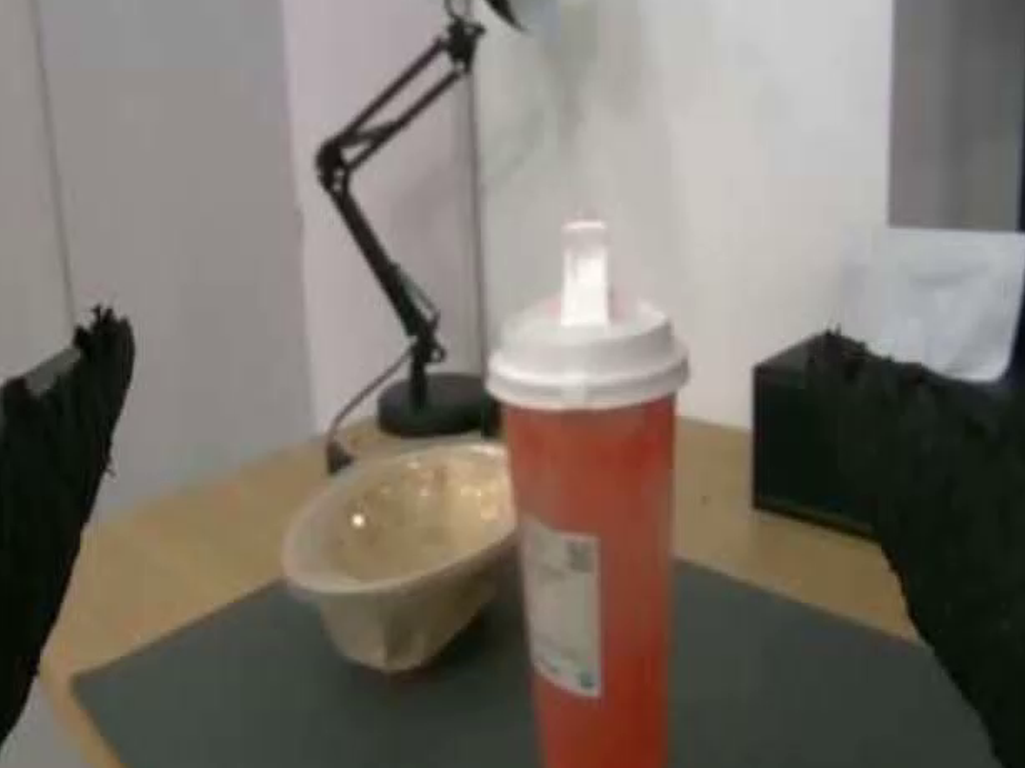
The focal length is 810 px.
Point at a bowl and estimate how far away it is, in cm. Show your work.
Position in the image: (393, 526)
Edges: (347, 469), (478, 612)
Size in pixels = sqrt((478 - 347)^2 + (612 - 469)^2) = 194 px
True size: about 13.3 cm
Distance = focal length * true size / size in pixels = 810 * 13.3 / 194 = 55.5 cm
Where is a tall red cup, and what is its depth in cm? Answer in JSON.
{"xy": [586, 368], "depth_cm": 33.5}
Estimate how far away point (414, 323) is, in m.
0.991
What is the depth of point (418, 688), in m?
0.524
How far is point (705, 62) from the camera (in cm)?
85.0
